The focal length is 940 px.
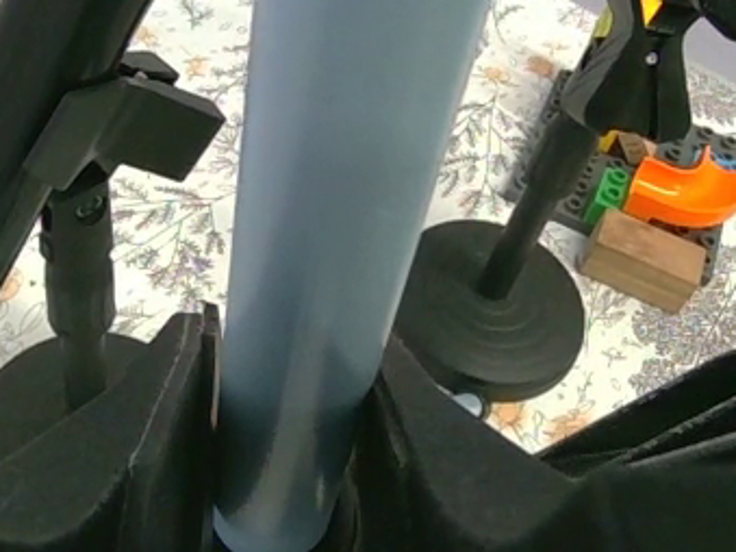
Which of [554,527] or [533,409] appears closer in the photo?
[554,527]

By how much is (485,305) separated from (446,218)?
7.6 centimetres

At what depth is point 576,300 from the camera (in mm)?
521

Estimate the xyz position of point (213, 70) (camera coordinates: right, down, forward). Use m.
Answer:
(-0.100, -0.133, 0.590)

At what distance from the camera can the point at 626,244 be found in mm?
531

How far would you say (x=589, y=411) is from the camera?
0.496m

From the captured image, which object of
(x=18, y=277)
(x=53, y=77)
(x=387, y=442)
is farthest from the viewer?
(x=18, y=277)

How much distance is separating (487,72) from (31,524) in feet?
1.976

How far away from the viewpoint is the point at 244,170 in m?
0.090

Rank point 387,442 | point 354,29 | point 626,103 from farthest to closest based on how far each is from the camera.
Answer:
point 626,103
point 387,442
point 354,29

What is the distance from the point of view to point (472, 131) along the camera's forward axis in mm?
603

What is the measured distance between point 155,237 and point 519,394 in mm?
210

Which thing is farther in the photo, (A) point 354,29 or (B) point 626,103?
(B) point 626,103

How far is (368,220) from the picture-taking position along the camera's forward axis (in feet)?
0.288

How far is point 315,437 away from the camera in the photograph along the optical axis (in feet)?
0.370

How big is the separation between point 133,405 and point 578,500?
0.070 metres

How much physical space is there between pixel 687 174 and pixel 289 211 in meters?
0.501

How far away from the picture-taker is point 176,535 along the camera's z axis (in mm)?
97

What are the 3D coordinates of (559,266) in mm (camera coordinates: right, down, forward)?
(105, -6, 529)

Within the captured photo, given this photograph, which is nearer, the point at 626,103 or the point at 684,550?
the point at 684,550

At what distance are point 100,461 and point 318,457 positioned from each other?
3.6 cm

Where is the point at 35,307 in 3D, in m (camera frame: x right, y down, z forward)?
(-0.169, 0.016, 0.465)

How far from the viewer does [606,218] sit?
1.771ft
